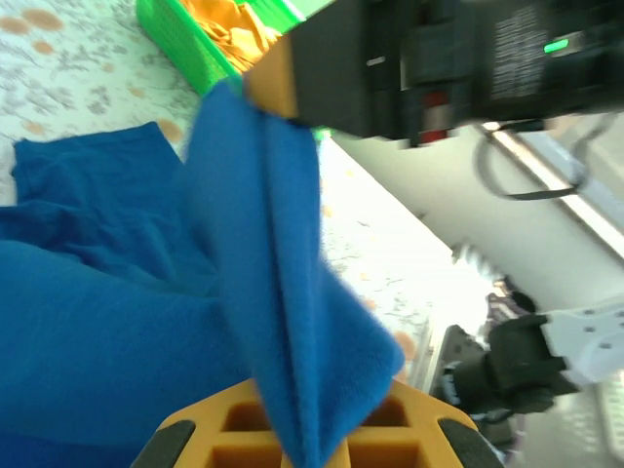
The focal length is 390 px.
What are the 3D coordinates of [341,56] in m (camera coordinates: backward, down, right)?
(-0.158, -0.074, 0.014)

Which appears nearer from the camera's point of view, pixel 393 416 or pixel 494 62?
pixel 393 416

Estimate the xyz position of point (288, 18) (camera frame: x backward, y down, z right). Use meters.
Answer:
(-0.653, -0.371, -0.034)

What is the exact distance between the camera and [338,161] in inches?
25.52

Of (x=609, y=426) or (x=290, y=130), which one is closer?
(x=290, y=130)

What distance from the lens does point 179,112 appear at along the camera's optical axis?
50.8cm

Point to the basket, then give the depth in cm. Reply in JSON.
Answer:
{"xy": [180, 29], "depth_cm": 48.8}

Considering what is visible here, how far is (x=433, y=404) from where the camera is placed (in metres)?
0.067

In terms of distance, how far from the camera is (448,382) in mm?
457

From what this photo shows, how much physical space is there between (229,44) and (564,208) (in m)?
0.623

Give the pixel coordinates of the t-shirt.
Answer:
(264, 274)

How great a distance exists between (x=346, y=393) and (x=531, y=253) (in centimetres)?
77.7

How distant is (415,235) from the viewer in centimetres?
64.4

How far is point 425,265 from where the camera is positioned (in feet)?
2.007

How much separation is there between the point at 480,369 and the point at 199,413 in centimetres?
43.5

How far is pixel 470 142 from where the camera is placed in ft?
2.279

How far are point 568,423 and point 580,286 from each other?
0.857ft

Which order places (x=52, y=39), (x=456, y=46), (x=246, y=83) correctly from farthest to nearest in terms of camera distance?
1. (x=52, y=39)
2. (x=246, y=83)
3. (x=456, y=46)

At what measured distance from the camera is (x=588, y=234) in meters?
0.666
